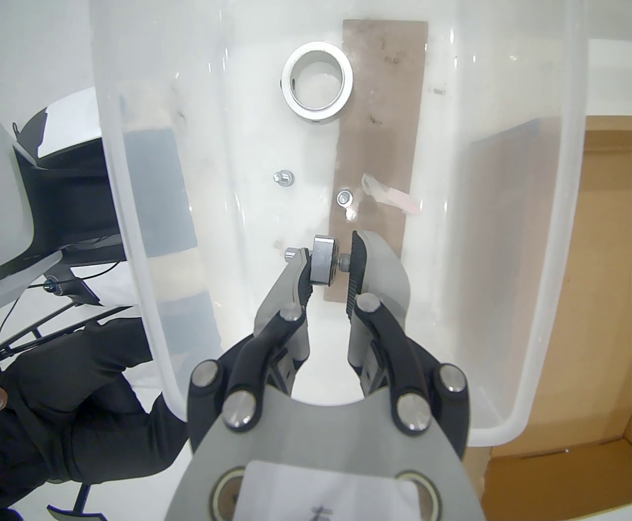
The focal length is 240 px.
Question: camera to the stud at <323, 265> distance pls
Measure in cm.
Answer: About 12.0 cm.

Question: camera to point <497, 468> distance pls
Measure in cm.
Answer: About 22.1 cm.

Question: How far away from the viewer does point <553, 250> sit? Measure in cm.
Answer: About 9.4 cm.

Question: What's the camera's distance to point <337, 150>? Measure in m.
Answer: About 0.181 m.

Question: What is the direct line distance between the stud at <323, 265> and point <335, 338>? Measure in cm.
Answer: About 12.6 cm.

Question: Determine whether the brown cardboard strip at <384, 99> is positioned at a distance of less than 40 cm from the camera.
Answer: Yes.

